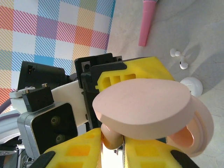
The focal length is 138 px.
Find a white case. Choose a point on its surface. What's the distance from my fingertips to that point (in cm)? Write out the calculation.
Where the fingertips would meet: pixel (112, 136), depth: about 9.3 cm
White case: pixel (192, 85), depth: about 27.8 cm
Ahead = object depth - fingertip depth = 27.8 - 9.3 = 18.5 cm
Right of the fingertips: about 16.6 cm
Down from the fingertips: about -3.2 cm
Total distance = sqrt(ahead^2 + right^2 + down^2) = sqrt(18.5^2 + 16.6^2 + (-3.2)^2) = 25.1 cm
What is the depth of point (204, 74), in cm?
27.8
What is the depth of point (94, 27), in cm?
72.6
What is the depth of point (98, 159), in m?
0.063
